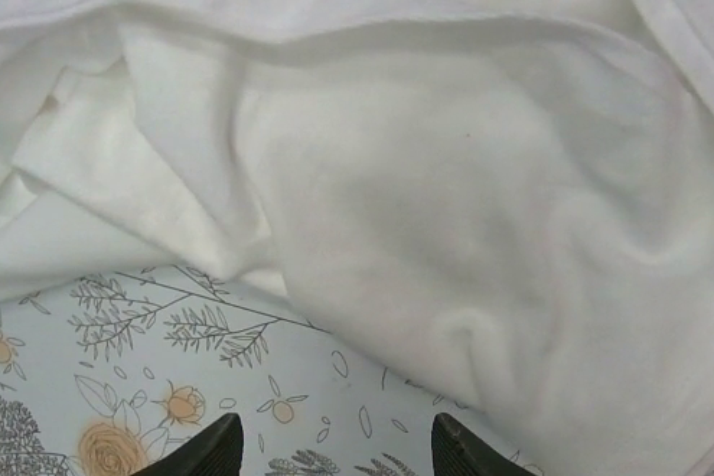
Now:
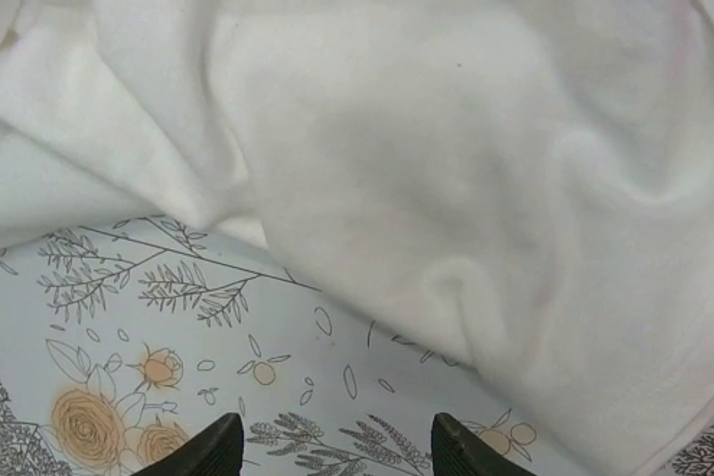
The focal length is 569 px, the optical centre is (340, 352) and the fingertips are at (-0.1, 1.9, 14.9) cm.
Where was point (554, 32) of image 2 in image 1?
[558, 109]
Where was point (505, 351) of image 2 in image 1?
[513, 396]
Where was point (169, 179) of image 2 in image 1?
[196, 235]
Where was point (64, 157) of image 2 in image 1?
[98, 213]
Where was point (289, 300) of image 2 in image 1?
[307, 344]
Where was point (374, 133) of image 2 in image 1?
[388, 195]
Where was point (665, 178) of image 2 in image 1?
[663, 240]
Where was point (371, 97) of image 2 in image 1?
[386, 164]
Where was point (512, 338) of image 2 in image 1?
[520, 385]
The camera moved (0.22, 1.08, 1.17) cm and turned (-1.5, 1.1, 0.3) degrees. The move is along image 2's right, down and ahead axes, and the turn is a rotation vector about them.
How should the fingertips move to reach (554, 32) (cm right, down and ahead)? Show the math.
Same point in image 1: (558, 109)
Lens distortion: small
Corrected for the turn = (558, 109) rotated by (1.5, -1.1, -0.3) degrees = (547, 92)
Parallax in y = 92 − 32 = 60 px
Pixels from centre = 92 − 352 = -260 px
Depth = (focal length × move down − pixels from centre × move ahead) / parallax = (569 × 1.08 − (-260) × 1.17) / 60 = (614.52 − (-304.2)) / 60 = 918.72 / 60 = 15.3 cm
Right of the camera = (x − centre x) × depth / focal length = (554 − 340) × 15.3 / 569 = 5.8 cm
Down from the camera = (y − centre y) × depth / focal length = (32 − 352) × 15.3 / 569 = -8.6 cm
From the fingertips = (right, down, depth) − fingertips = (5.8, -8.6, 15.3) − (-0.1, 1.9, 14.9) = (5.9, -10.5, 0.4) cm
Would the fingertips close on that exact spot? no
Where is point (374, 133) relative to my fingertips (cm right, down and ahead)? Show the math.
Same point in image 1: (388, 195)
Lens distortion: small
Corrected for the turn = (388, 195) rotated by (1.5, -1.1, -0.3) degrees = (376, 179)
Parallax in y = 179 − 133 = 46 px
Pixels from centre = 179 − 352 = -173 px
Depth = (focal length × move down − pixels from centre × move ahead) / parallax = (569 × 1.08 − (-173) × 1.17) / 46 = (614.52 − (-202.41)) / 46 = 816.93 / 46 = 17.8 cm
Right of the camera = (x − centre x) × depth / focal length = (374 − 340) × 17.8 / 569 = 1.1 cm
Down from the camera = (y − centre y) × depth / focal length = (133 − 352) × 17.8 / 569 = -6.9 cm
From the fingertips = (right, down, depth) − fingertips = (1.1, -6.9, 17.8) − (-0.1, 1.9, 14.9) = (1.2, -8.8, 2.9) cm
Would the fingertips close on that exact spot? no
